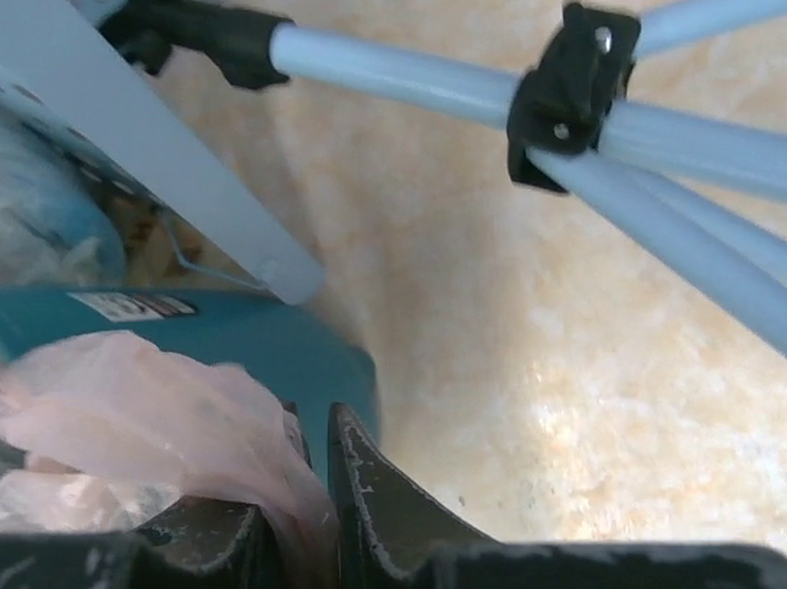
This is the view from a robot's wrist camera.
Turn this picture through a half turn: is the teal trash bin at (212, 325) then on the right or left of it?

right

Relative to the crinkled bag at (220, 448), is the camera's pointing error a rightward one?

yes

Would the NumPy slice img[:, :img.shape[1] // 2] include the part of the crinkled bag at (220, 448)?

yes

